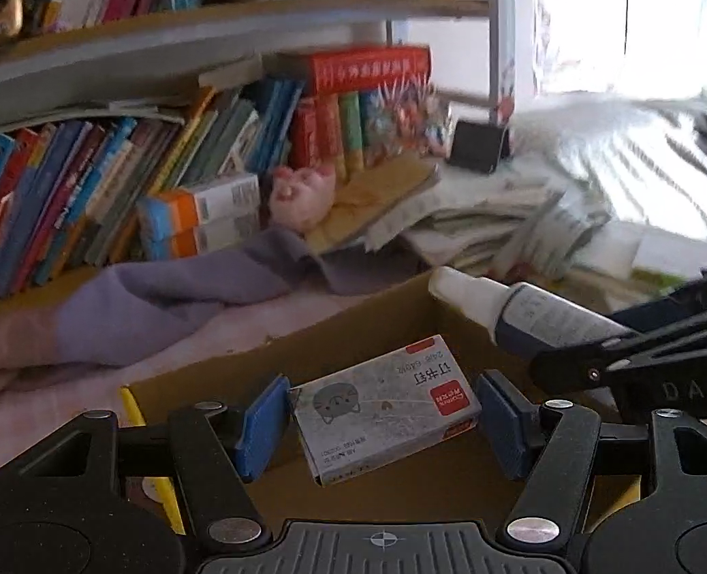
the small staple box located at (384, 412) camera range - 14.3 cm.
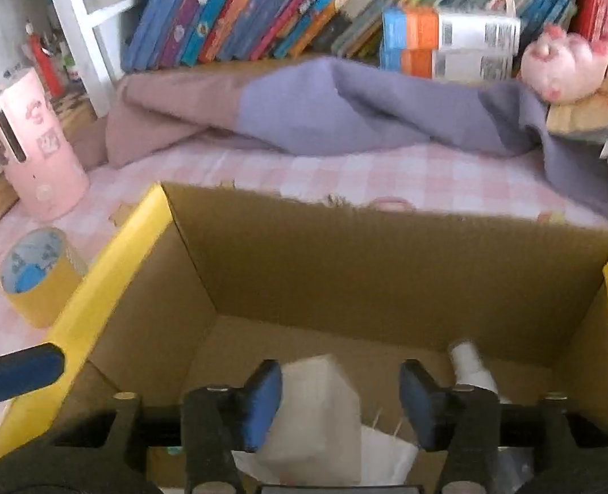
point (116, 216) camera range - 40.9 cm.
